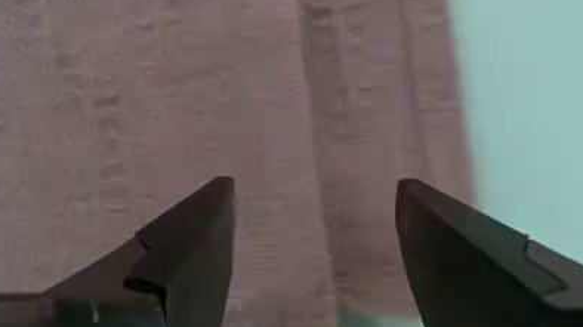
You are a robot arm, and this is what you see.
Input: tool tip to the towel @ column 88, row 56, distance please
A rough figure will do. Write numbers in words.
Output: eight centimetres
